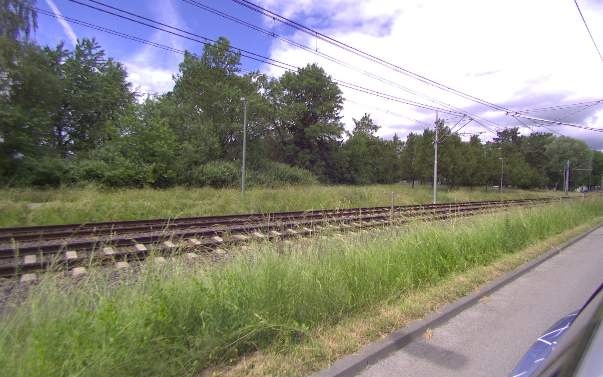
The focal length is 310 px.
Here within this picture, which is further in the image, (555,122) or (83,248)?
(555,122)

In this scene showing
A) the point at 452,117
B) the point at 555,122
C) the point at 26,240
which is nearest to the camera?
the point at 26,240

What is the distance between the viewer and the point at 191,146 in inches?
957

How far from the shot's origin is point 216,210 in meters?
16.2

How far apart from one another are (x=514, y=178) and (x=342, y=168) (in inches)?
2110

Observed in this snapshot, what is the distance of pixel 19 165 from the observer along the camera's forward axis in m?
18.1

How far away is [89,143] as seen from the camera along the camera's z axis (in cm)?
2428

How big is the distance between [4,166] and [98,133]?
6.24 m

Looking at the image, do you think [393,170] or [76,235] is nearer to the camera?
[76,235]

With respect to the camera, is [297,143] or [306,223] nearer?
[306,223]

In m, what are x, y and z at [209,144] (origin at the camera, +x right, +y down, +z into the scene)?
(-7.14, -3.14, 25.34)

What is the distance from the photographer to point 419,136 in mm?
45809

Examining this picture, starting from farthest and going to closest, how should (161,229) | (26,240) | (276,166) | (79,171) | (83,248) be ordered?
(276,166) → (79,171) → (161,229) → (26,240) → (83,248)

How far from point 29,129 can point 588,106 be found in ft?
117

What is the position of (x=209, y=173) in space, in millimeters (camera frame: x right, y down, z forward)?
(-6727, -808, 23956)

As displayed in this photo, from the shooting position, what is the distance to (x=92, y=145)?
24.0 meters

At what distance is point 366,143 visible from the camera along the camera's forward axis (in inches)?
2202

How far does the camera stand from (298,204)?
20.1m

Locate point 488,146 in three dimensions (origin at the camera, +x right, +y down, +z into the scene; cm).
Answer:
(3319, -637, 5417)

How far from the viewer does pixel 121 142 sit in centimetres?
2100

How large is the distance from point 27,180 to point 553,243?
938 inches

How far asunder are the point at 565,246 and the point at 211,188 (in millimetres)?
19133

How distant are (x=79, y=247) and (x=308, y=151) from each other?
3709 centimetres
